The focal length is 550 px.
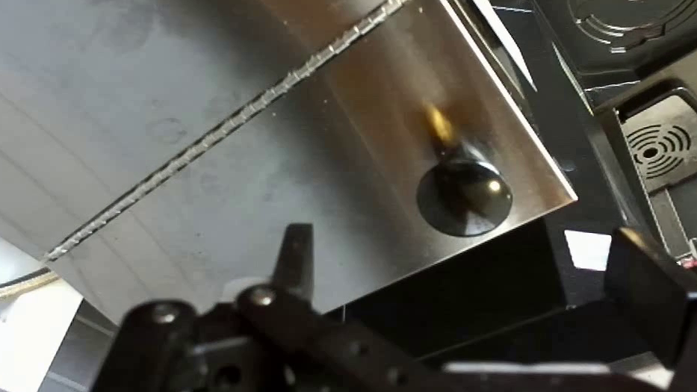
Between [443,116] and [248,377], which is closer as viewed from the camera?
[248,377]

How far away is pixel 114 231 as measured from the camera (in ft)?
0.953

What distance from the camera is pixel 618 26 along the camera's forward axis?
0.631 m

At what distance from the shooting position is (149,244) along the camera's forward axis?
0.293 metres

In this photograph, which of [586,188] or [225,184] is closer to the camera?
[225,184]

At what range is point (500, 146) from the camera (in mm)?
219

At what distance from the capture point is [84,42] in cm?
21.9

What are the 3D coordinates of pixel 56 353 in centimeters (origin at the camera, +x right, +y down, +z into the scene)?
(-21.5, 11.6, 41.1)

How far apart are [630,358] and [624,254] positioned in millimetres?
126

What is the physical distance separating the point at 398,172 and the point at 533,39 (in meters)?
0.344

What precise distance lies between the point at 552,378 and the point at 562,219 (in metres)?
0.256

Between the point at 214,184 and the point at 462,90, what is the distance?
124 millimetres

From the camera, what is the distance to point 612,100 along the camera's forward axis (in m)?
0.696

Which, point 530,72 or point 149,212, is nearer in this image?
point 149,212

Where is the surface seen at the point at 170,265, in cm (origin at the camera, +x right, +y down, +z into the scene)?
(-9.6, 3.8, 30.1)

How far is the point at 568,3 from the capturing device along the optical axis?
0.616 meters

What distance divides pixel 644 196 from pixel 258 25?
52.4cm

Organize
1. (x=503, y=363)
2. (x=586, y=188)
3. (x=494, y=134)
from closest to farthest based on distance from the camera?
(x=494, y=134) → (x=503, y=363) → (x=586, y=188)

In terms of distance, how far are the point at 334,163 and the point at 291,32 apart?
60 millimetres

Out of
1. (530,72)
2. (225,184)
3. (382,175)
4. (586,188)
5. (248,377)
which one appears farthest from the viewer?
(530,72)

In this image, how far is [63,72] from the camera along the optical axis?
0.751 ft

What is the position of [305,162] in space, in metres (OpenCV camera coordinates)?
(-0.019, -0.015, 0.243)

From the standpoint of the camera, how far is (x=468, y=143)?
22.2 centimetres
